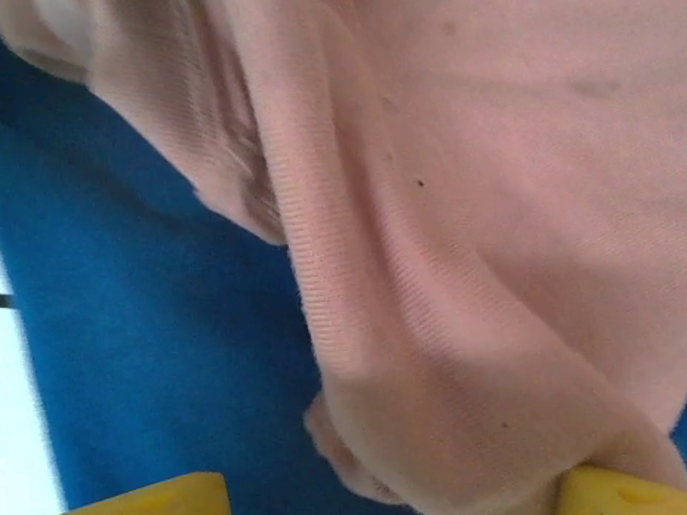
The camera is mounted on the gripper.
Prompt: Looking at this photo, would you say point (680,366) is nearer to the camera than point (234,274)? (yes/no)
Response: yes

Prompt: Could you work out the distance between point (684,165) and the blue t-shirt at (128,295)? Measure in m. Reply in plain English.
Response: distance from point (684,165) to the blue t-shirt at (128,295) is roughly 0.132 metres

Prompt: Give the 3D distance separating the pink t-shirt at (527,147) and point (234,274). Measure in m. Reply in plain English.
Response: The distance of the pink t-shirt at (527,147) from point (234,274) is about 0.076 metres.

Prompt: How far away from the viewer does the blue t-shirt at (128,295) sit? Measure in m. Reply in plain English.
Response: The camera is separated from the blue t-shirt at (128,295) by 0.141 metres.

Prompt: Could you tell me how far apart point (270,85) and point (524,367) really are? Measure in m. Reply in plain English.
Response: The segment joining point (270,85) and point (524,367) has a length of 0.056 metres.

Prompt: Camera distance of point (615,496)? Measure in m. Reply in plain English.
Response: The depth at point (615,496) is 0.074 metres.

